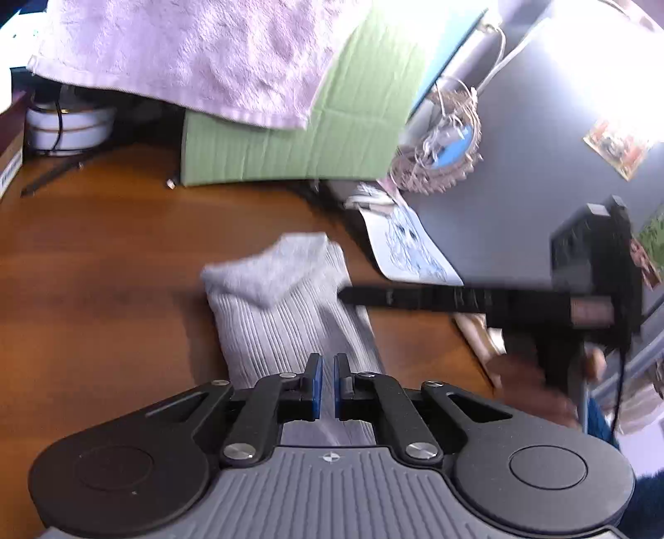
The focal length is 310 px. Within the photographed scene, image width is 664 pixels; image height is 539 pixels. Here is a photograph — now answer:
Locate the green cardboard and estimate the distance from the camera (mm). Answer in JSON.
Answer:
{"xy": [299, 149], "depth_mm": 343}

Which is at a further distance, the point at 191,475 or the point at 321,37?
the point at 321,37

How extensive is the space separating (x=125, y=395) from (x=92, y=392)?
0.021 metres

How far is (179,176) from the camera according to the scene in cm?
29.7

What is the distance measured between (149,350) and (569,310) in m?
0.253

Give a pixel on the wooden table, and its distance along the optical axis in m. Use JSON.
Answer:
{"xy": [103, 265], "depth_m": 0.186}

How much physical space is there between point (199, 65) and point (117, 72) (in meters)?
0.079

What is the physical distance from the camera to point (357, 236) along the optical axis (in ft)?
1.349

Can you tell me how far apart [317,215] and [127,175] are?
241 mm

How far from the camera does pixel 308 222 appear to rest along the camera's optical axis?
1.228 feet

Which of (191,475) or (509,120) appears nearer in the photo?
(191,475)

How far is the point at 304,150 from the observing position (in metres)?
0.348

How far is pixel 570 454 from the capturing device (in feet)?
0.158

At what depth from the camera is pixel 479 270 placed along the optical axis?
494 millimetres

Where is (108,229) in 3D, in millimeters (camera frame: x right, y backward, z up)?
(-187, -207, 50)

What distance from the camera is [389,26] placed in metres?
0.261

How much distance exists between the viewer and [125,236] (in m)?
0.214

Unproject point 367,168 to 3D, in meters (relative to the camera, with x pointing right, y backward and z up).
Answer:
(0.052, -0.420, 0.174)

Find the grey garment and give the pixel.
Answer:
[286, 319]

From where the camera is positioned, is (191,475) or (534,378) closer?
(191,475)
